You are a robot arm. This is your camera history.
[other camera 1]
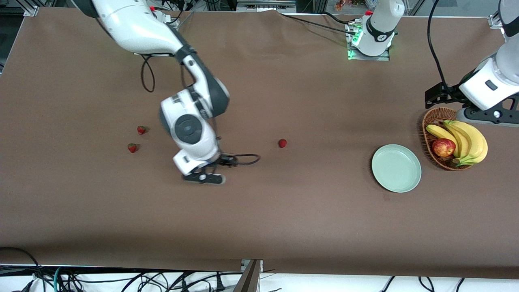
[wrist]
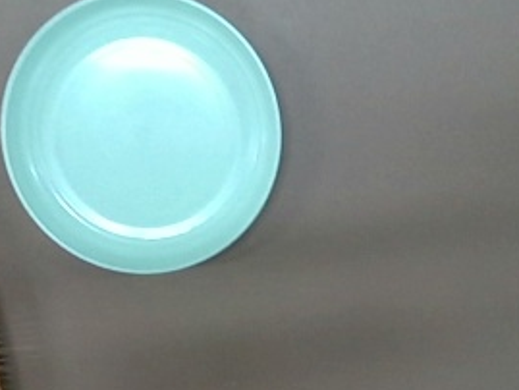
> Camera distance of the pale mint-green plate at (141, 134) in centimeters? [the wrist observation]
54.4 cm
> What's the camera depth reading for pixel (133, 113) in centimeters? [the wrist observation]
54.2 cm
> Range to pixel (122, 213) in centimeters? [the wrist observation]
55.0 cm
